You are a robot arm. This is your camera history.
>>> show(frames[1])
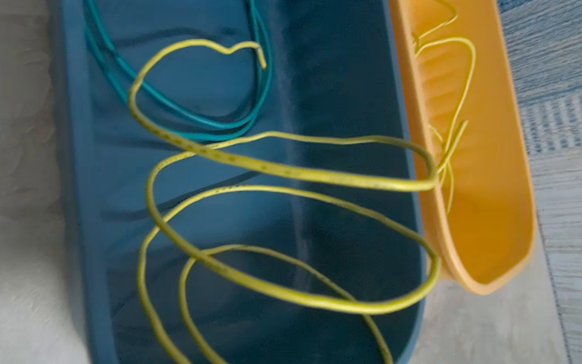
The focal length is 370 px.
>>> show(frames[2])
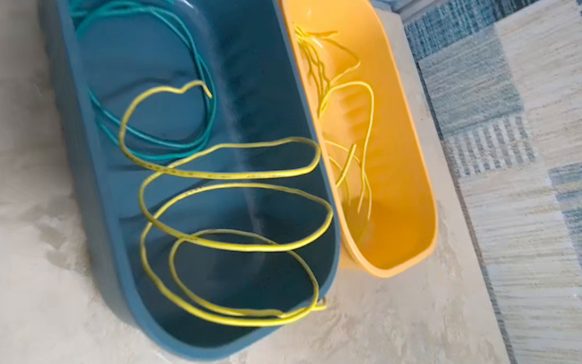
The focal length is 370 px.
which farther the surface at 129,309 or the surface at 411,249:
The surface at 411,249
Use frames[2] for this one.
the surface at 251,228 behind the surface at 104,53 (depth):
6 centimeters
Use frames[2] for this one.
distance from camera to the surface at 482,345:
58 centimeters
